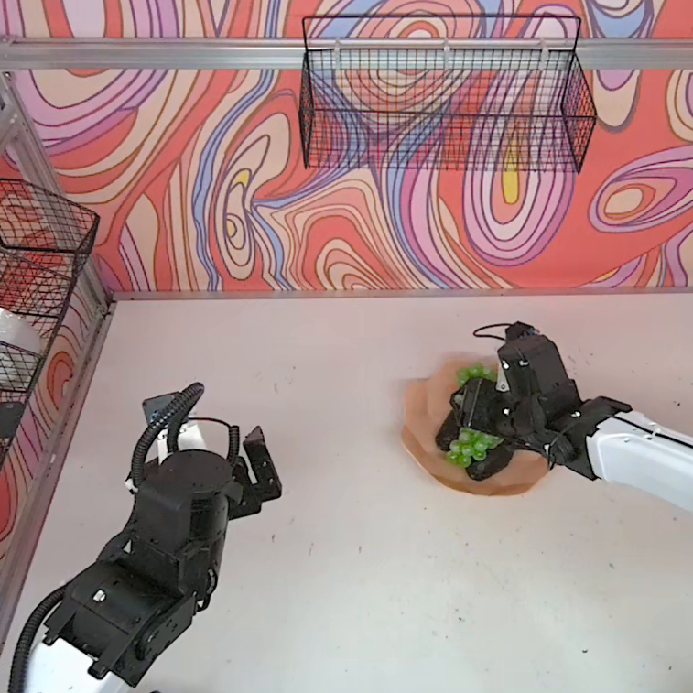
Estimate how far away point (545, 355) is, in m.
0.729
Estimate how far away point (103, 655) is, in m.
0.475
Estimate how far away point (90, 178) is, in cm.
107.4
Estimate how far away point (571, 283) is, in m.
1.278
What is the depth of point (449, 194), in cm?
112.6
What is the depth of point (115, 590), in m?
0.508
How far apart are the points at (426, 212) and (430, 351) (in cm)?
24.0
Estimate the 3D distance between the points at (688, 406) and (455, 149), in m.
0.564
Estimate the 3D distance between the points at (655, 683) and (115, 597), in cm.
65.1
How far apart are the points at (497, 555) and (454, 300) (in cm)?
51.5
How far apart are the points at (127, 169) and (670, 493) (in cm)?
92.2
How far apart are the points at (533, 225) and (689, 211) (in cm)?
26.7
